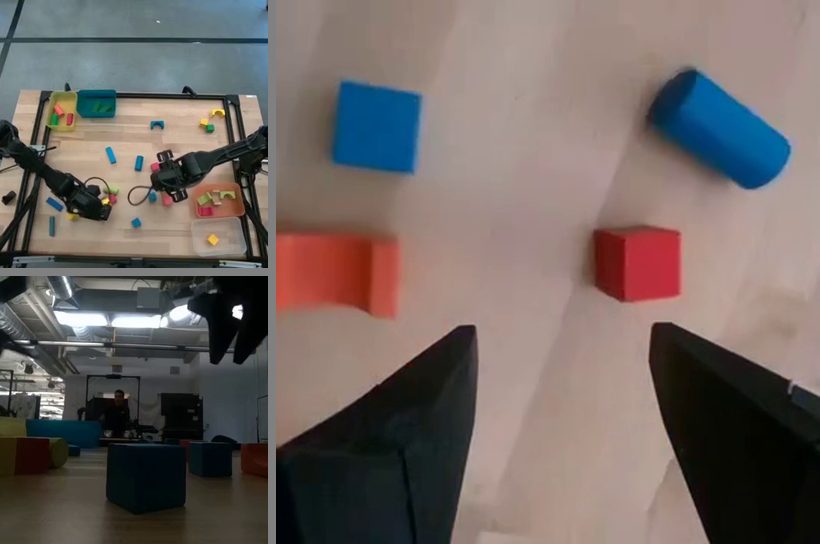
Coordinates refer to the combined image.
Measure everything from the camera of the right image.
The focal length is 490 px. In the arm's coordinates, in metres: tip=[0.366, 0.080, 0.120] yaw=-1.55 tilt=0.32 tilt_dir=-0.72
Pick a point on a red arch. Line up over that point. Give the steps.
Red arch: at (311, 272)
Where the gripper would land: (479, 279)
Gap right in the picture ≈ -0.071 m
Gap up in the picture ≈ 0.006 m
Picture right, in the arm's axes = (cos(yaw), sin(yaw)) = (cos(-1.55), sin(-1.55)) = (0.021, -1.000)
Picture up, in the arm's axes = (-sin(yaw), cos(yaw)) = (1.000, 0.021)
Move = gap right × picture right + gap up × picture up = -0.071 × (0.021, -1.000) + 0.006 × (1.000, 0.021) = (0.005, 0.071) m
Goal = tip + move = (0.366, 0.080) + (0.005, 0.071) = (0.371, 0.151) m
Distance to move = √(0.005² + 0.071²) = 0.071 m
Lined up to begin with (within 0.02 m)? 0.071 ≥ 0.02, so no
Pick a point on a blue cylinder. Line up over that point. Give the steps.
Blue cylinder: at (719, 127)
Where the gripper would land: (479, 279)
Gap right in the picture ≈ 0.104 m
Gap up in the picture ≈ 0.069 m
Picture right, in the arm's axes = (cos(yaw), sin(yaw)) = (cos(-1.55), sin(-1.55)) = (0.021, -1.000)
Picture up, in the arm's axes = (-sin(yaw), cos(yaw)) = (1.000, 0.021)
Move = gap right × picture right + gap up × picture up = 0.104 × (0.021, -1.000) + 0.069 × (1.000, 0.021) = (0.071, -0.103) m
Goal = tip + move = (0.366, 0.080) + (0.071, -0.103) = (0.437, -0.023) m
Distance to move = √(0.071² + (-0.103)²) = 0.125 m
Lined up to begin with (within 0.02 m)? 0.125 ≥ 0.02, so no
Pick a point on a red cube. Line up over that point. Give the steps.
Red cube: at (636, 261)
Where the gripper would land: (479, 279)
Gap right in the picture ≈ 0.065 m
Gap up in the picture ≈ 0.010 m
Picture right, in the arm's axes = (cos(yaw), sin(yaw)) = (cos(-1.55), sin(-1.55)) = (0.021, -1.000)
Picture up, in the arm's axes = (-sin(yaw), cos(yaw)) = (1.000, 0.021)
Move = gap right × picture right + gap up × picture up = 0.065 × (0.021, -1.000) + 0.010 × (1.000, 0.021) = (0.011, -0.065) m
Goal = tip + move = (0.366, 0.080) + (0.011, -0.065) = (0.377, 0.015) m
Distance to move = √(0.011² + (-0.065)²) = 0.066 m
Lined up to begin with (within 0.02 m)? 0.066 ≥ 0.02, so no
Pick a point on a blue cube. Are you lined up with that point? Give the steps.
Blue cube: at (376, 124)
Where the gripper would land: (479, 279)
Gap right in the picture ≈ -0.044 m
Gap up in the picture ≈ 0.064 m
Picture right, in the arm's axes = (cos(yaw), sin(yaw)) = (cos(-1.55), sin(-1.55)) = (0.021, -1.000)
Picture up, in the arm's axes = (-sin(yaw), cos(yaw)) = (1.000, 0.021)
Move = gap right × picture right + gap up × picture up = -0.044 × (0.021, -1.000) + 0.064 × (1.000, 0.021) = (0.063, 0.045) m
Goal = tip + move = (0.366, 0.080) + (0.063, 0.045) = (0.429, 0.125) m
Distance to move = √(0.063² + 0.045²) = 0.077 m
Lined up (within 0.02 m)? 0.077 ≥ 0.02, so no
